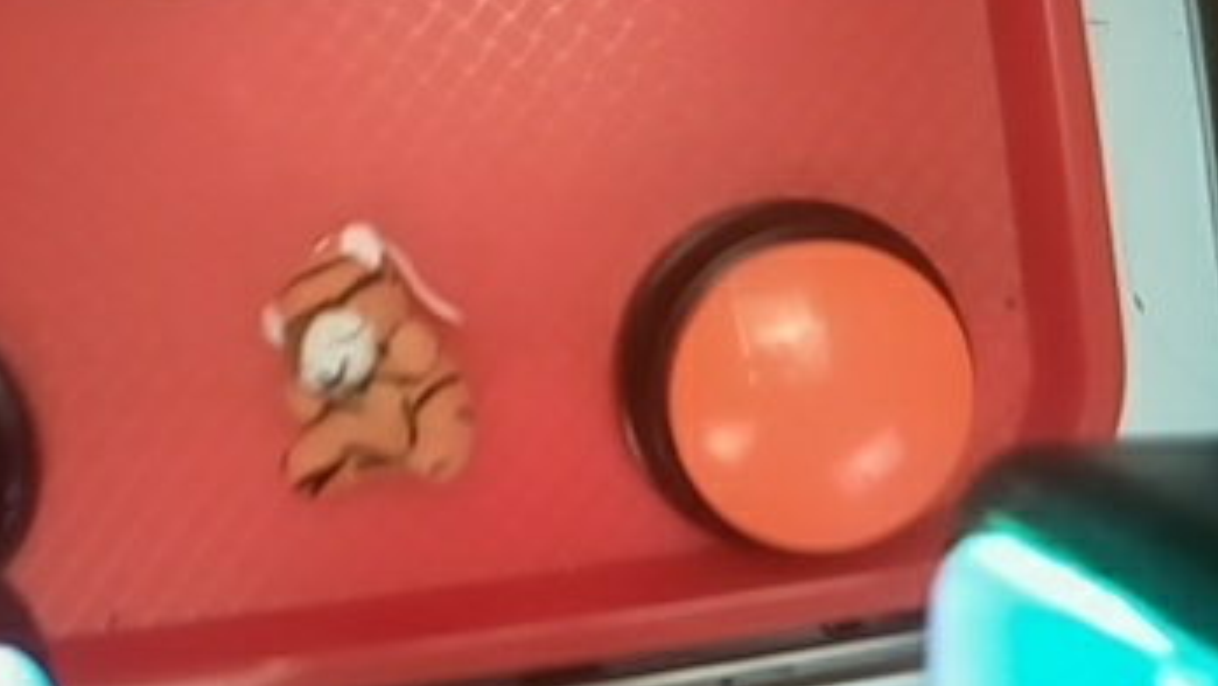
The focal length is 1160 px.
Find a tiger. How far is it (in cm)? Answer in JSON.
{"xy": [379, 393], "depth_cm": 26.7}
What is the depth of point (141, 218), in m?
0.292
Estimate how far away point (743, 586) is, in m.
0.286
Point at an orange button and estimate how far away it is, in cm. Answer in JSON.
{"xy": [820, 369], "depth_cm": 25.9}
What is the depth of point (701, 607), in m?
0.284
